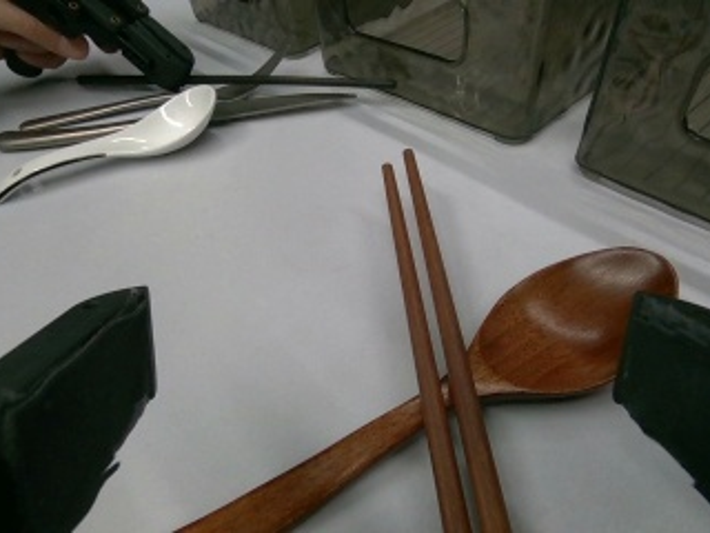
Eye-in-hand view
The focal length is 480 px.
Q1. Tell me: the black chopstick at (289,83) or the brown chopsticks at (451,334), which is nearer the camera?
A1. The brown chopsticks.

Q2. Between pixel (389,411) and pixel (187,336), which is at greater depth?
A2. Pixel (187,336).

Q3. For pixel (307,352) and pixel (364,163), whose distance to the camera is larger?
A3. Pixel (364,163).

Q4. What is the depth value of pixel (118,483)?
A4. 5.6 inches.

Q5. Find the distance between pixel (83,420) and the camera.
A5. 2.6 inches.

